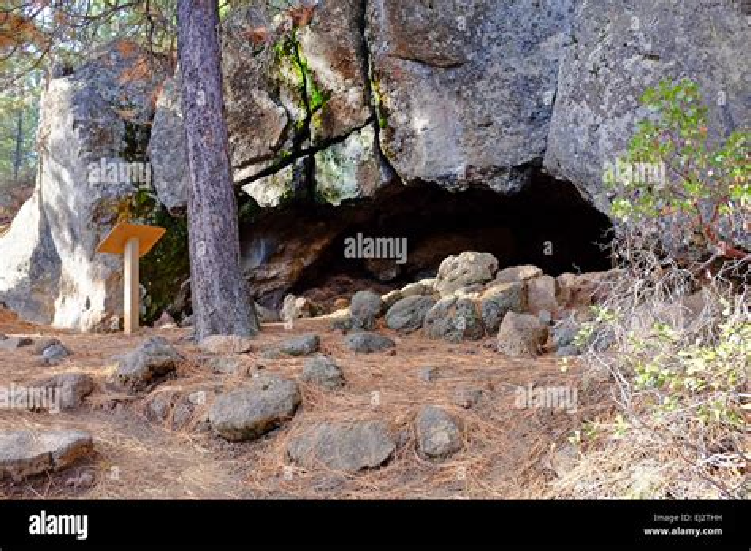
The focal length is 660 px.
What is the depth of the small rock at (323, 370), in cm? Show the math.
Opposite edges: (301, 375), (344, 375)
True span ≈ 30.6 cm
Span in pixels = 344 - 301 = 43 px
Depth = focal length × true span / span in pixels = 660 × 30.6 / 43 = 469.7 cm
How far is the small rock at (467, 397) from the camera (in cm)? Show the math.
Opposite edges: (454, 397), (482, 397)
True span ≈ 17.8 cm
Span in pixels = 482 - 454 = 28 px
Depth = focal length × true span / span in pixels = 660 × 17.8 / 28 = 419.6 cm
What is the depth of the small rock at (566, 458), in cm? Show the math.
Opposite edges: (561, 445), (561, 476)
True span ≈ 16.0 cm
Span in pixels = 476 - 445 = 31 px
Depth = focal length × true span / span in pixels = 660 × 16.0 / 31 = 340.6 cm
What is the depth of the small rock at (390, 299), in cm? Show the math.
Opposite edges: (382, 304), (402, 294)
True span ≈ 24.7 cm
Span in pixels = √((402 - 382)² + (304 - 294)²) = 22 px
Depth = focal length × true span / span in pixels = 660 × 24.7 / 22 = 741.0 cm
